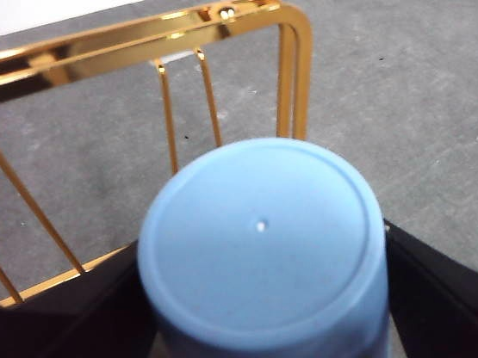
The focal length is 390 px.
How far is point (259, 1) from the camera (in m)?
0.126
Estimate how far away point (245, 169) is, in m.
0.100
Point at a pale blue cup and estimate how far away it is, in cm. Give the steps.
Position in the image: (262, 246)
Opposite edges: (139, 248), (384, 248)
Size in the image = 384 - 139 = 245 px
Real size ≈ 5.4 cm
Distance = focal length · real size / size in the image = 390 · 5.4 / 245 = 8.6 cm
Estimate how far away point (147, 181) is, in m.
0.301
